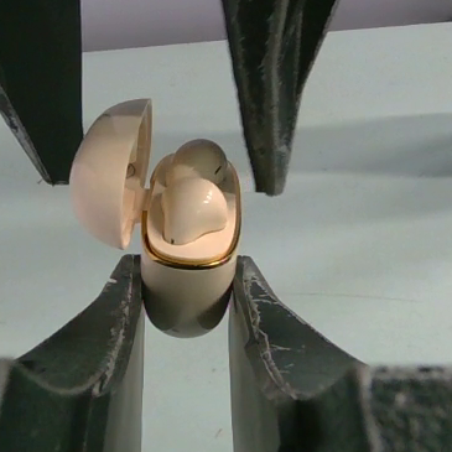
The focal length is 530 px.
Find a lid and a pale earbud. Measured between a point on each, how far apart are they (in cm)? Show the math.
Lid: pixel (110, 162), depth ≈ 11.3 cm
Pale earbud: pixel (195, 206), depth ≈ 11.7 cm
Offset in the image plane ≈ 2.0 cm
Depth offset = 11.7 - 11.3 = 0.4 cm
Distance = √(offset in the image plane² + depth offset²) = √(2.0² + 0.4²) = 2.0 cm
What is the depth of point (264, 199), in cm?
54.1
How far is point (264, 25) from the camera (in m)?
0.105
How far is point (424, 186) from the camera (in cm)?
51.2
